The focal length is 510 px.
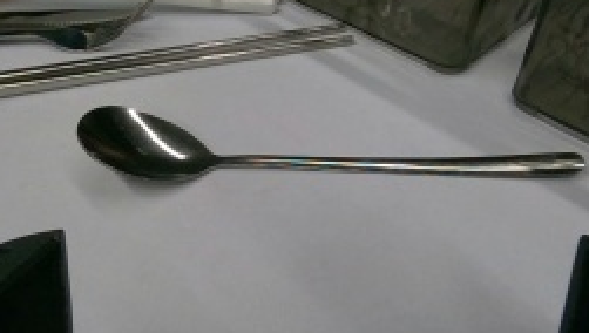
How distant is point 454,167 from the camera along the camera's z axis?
18.9 centimetres

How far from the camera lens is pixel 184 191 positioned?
0.618 ft

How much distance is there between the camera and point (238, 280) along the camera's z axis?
0.16 meters

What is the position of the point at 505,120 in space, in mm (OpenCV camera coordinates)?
(82, -17, 207)

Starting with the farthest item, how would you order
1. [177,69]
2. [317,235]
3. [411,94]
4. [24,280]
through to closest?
1. [177,69]
2. [411,94]
3. [317,235]
4. [24,280]

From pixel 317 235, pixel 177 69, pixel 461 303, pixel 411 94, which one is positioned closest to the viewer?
pixel 461 303

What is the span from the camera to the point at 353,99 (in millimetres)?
221

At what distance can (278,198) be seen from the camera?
184mm

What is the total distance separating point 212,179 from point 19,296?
0.408 feet

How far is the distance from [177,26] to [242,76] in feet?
0.20

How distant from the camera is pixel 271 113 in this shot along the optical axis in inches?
8.57

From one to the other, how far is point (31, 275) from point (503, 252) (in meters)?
0.14

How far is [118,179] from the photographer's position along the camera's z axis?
0.638 feet

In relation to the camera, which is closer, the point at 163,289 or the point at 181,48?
the point at 163,289

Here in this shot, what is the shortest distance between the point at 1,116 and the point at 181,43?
92 mm

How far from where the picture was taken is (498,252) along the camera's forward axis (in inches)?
6.42

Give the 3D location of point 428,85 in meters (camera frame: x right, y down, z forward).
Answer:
(0.057, -0.034, 0.225)

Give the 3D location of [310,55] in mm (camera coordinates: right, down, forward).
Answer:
(7, -52, 246)

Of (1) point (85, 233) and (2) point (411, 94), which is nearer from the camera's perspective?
(1) point (85, 233)

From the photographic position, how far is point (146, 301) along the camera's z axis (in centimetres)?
15.6

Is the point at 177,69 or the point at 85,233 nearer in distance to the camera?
the point at 85,233

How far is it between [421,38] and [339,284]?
0.414ft

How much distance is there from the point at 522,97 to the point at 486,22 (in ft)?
0.12
